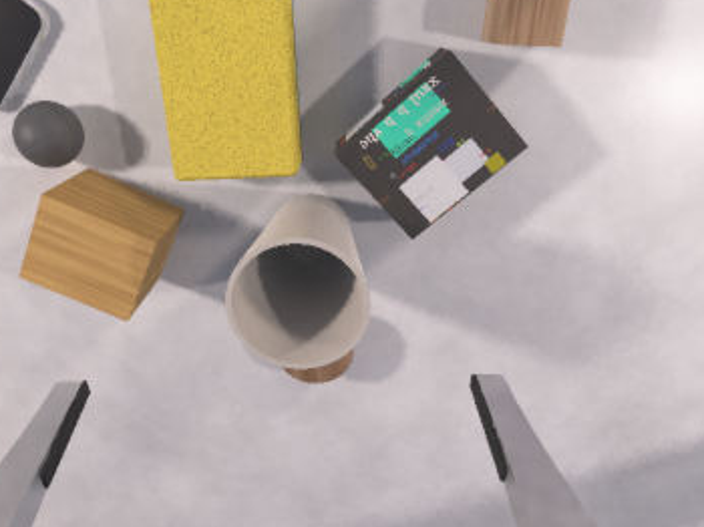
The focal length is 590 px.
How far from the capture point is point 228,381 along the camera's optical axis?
16.96 inches

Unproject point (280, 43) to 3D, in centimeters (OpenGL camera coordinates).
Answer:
(-3.8, 11.6, -30.8)

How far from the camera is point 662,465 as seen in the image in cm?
45.9

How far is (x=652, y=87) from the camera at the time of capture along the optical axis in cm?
35.5

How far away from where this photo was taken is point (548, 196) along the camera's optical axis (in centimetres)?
37.9

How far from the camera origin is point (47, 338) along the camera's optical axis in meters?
0.417

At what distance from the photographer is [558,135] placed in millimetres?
365

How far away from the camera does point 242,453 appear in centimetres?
45.6

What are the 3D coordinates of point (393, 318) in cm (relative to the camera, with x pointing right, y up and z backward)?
(2.8, -3.8, -41.1)

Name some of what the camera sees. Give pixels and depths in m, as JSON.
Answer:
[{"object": "block", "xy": [99, 242], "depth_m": 0.321}, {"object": "cup", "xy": [300, 288], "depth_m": 0.359}, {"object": "ball", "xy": [49, 133], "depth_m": 0.324}, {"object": "sponge", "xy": [228, 69], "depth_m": 0.313}, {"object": "box", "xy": [429, 143], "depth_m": 0.327}]

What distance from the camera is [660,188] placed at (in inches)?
14.87

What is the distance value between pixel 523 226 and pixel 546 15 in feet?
0.433

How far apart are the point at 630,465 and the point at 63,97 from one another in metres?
0.474
